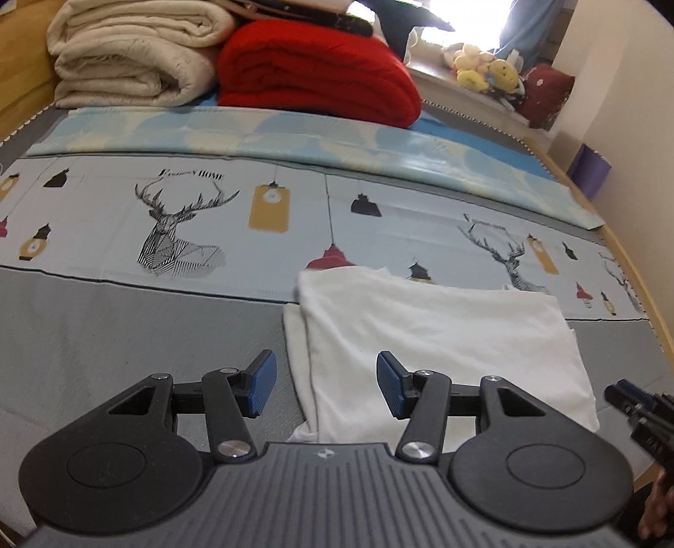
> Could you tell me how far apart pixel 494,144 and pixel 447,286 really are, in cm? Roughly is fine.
Looks like 95 centimetres.
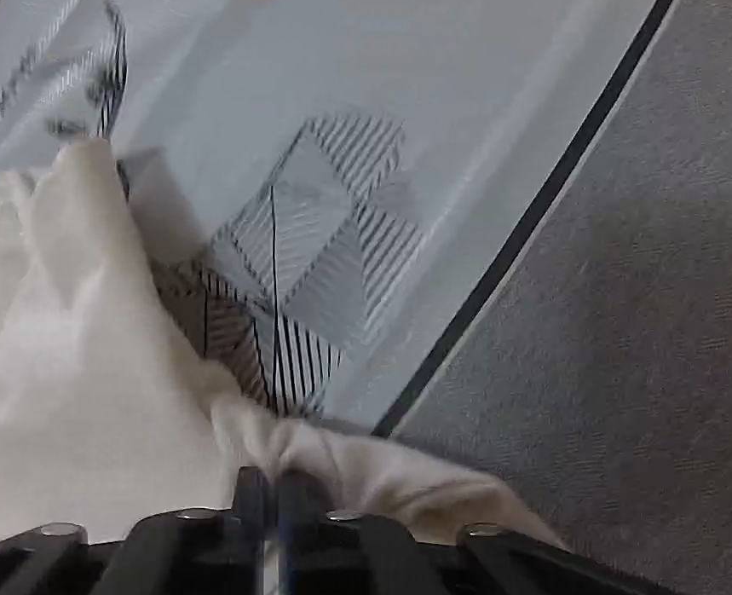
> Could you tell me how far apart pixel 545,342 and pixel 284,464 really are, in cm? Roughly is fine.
Looks like 7 centimetres.
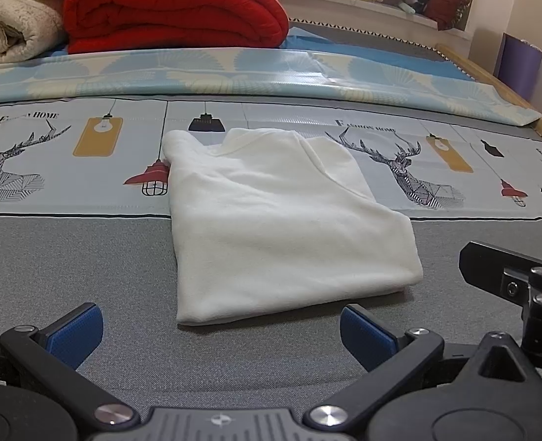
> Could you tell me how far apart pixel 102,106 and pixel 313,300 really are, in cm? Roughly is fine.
Looks like 49 centimetres.
